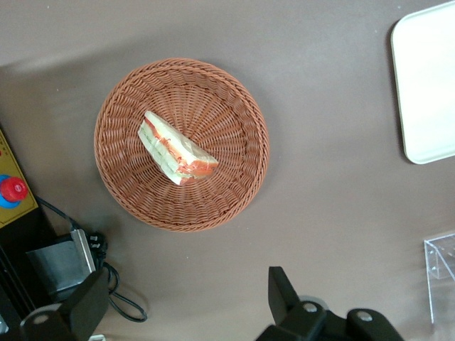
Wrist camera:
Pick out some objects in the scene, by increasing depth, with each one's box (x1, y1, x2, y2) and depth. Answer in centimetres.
sandwich: [138, 111, 219, 185]; 39.8 cm
red emergency stop button: [0, 177, 28, 202]; 46.9 cm
white tray: [391, 1, 455, 164]; 47.4 cm
brown wicker basket: [95, 58, 269, 232]; 48.2 cm
clear acrylic box: [424, 232, 455, 329]; 58.2 cm

